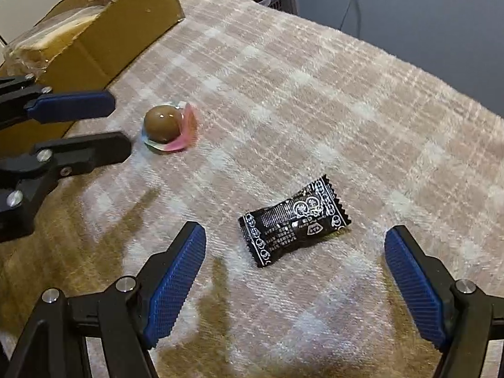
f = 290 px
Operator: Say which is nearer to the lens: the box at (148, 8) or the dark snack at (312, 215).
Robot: Looks like the dark snack.
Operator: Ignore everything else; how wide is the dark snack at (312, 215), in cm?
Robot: Somewhere near 2.4 cm.
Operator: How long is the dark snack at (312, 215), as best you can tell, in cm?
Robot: Maybe 5.0 cm.
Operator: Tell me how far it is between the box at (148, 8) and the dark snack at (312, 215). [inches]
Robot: That's roughly 8.7 in.
